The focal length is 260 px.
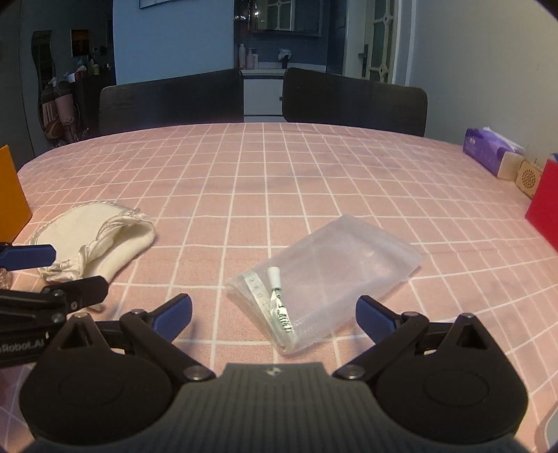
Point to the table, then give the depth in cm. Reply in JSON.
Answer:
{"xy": [279, 168], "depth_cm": 34.8}

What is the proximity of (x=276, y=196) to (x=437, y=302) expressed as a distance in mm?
197

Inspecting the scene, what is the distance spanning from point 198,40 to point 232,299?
1.77m

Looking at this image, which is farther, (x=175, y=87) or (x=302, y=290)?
(x=175, y=87)

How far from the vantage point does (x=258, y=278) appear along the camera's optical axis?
17.6 centimetres

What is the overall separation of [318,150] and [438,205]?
8.16 inches

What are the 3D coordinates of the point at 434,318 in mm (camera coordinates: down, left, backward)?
(63, -119, -163)

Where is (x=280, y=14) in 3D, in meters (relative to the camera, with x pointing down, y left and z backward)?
(-1.848, -0.032, -1.598)

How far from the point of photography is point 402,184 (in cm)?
32.6

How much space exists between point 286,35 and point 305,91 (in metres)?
1.75

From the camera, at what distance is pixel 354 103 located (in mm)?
562

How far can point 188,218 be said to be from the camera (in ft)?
0.83

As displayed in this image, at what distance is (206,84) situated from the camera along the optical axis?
0.53 meters

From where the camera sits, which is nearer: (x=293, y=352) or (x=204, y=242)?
(x=293, y=352)

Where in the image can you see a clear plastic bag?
[334,264]

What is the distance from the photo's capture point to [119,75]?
1.34m

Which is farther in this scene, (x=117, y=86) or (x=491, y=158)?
(x=117, y=86)

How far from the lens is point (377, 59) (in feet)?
3.99

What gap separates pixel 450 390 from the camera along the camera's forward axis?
4.6 cm
